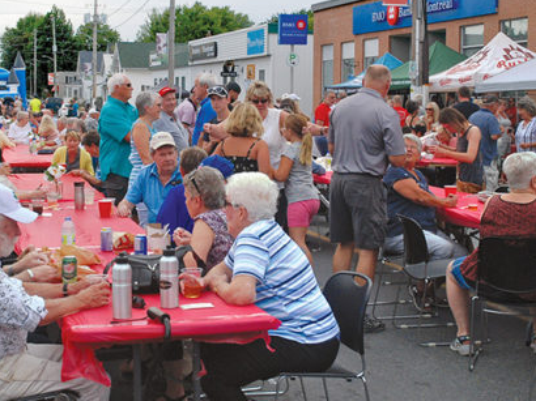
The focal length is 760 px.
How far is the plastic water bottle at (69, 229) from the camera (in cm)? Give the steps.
Endpoints: (68, 216), (68, 245)
Physical size ≈ 22.3 cm
Apparent size = 245 - 216 = 29 px
Depth = focal length * physical size / apparent size = 760 * 22.3 / 29 = 584.4 cm
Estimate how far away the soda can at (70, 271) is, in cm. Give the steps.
Endpoints: (69, 255), (69, 283)
Physical size ≈ 15.4 cm
Apparent size = 283 - 255 = 28 px
Depth = focal length * physical size / apparent size = 760 * 15.4 / 28 = 418.0 cm
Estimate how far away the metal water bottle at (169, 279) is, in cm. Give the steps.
Endpoints: (169, 250), (169, 309)
Physical size ≈ 30.4 cm
Apparent size = 309 - 250 = 59 px
Depth = focal length * physical size / apparent size = 760 * 30.4 / 59 = 391.6 cm
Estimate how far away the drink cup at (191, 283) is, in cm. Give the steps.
Endpoints: (191, 268), (191, 298)
Physical size ≈ 16.1 cm
Apparent size = 298 - 268 = 30 px
Depth = focal length * physical size / apparent size = 760 * 16.1 / 30 = 407.9 cm
